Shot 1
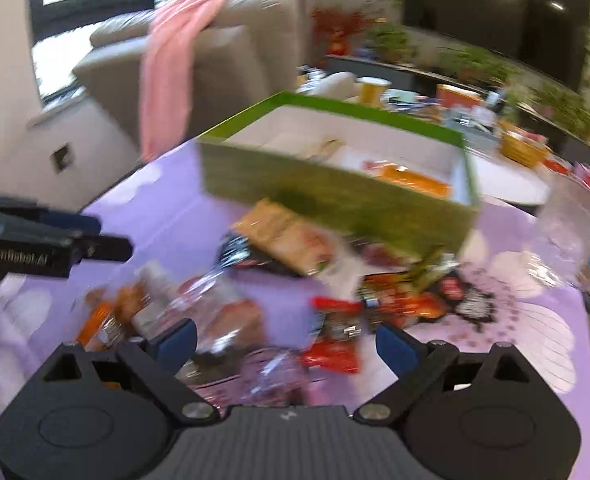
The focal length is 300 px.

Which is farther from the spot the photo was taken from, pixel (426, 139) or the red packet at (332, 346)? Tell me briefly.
Farther: pixel (426, 139)

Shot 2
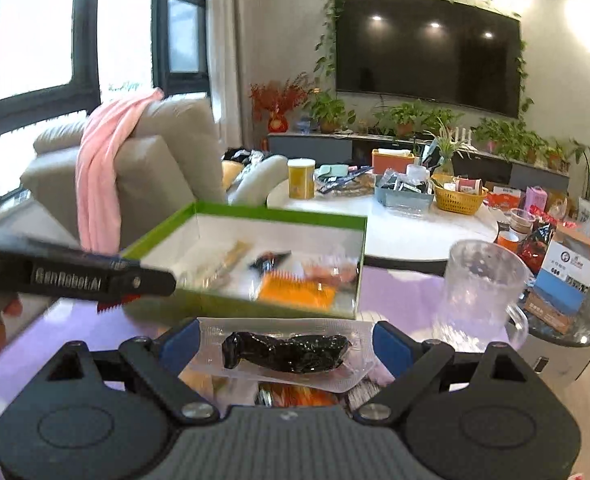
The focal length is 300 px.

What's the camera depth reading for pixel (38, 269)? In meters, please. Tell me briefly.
0.089 meters, roughly.

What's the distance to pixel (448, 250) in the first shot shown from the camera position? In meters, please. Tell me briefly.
The camera is 0.243 meters from pixel (448, 250) in the first shot shown.

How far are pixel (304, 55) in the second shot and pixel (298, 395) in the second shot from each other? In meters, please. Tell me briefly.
Straight line: 2.574 meters.

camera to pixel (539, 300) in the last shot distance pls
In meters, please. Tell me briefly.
About 0.536 meters from the camera.

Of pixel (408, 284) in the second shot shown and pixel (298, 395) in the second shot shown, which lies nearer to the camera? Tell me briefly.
Pixel (298, 395) in the second shot shown is the nearer one.

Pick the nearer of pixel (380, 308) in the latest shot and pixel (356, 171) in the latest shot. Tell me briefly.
Pixel (380, 308) in the latest shot is nearer.

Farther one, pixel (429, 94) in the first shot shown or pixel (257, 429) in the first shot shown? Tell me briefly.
Pixel (429, 94) in the first shot shown, it's more distant.

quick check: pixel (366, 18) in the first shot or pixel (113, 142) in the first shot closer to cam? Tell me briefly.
Pretty sure it's pixel (113, 142) in the first shot.

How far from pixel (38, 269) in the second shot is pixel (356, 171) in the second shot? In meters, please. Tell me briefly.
They're about 1.039 meters apart.

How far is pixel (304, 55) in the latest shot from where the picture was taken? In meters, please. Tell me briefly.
About 2.188 meters from the camera.

